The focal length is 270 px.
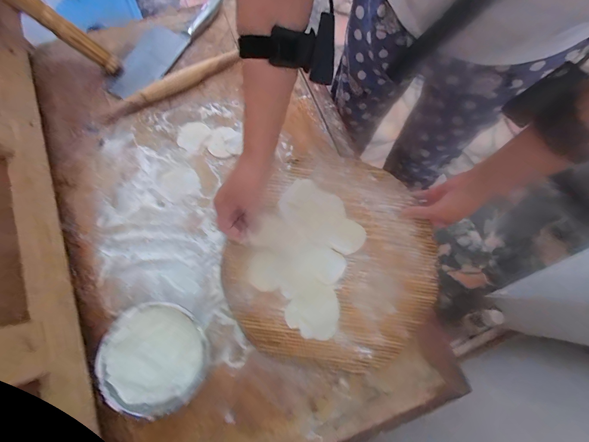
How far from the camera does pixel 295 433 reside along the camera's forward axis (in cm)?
39.9

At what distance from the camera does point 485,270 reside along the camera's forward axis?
1.082 m

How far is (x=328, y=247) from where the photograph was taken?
45.9 cm

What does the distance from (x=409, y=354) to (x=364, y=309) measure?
0.333 ft

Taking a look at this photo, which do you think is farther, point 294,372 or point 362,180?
point 362,180

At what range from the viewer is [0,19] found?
0.472 meters

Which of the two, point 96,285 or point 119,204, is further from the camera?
point 119,204

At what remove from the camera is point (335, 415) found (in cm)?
41.0

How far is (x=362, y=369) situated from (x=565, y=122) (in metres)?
0.409

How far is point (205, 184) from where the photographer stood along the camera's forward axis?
48.9cm

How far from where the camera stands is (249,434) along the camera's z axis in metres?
0.395

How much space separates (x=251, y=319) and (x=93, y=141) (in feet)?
1.438

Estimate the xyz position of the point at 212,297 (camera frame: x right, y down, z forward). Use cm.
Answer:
(-13.3, 12.5, 43.8)

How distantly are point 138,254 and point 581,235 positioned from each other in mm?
1542

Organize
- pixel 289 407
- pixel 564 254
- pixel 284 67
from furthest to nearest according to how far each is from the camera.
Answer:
pixel 564 254, pixel 289 407, pixel 284 67

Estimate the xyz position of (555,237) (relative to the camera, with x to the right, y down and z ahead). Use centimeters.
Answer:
(106.7, 6.8, 109.8)

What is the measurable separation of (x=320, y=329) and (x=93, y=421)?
0.318m

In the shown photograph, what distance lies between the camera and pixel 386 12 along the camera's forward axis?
1.524ft

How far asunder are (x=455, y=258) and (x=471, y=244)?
0.097 metres

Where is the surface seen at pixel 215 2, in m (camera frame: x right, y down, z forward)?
(-0.168, -0.465, 0.573)

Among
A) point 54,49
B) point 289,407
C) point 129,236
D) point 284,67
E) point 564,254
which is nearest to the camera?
point 284,67

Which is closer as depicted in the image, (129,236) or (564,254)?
(129,236)

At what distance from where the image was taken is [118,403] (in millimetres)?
362
